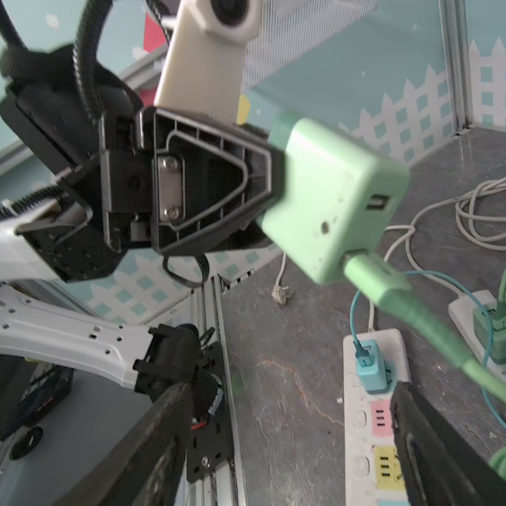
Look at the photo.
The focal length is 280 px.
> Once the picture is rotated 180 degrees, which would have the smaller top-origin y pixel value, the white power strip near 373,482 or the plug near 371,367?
The white power strip.
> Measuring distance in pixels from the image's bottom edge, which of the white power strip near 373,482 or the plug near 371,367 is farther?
The plug.
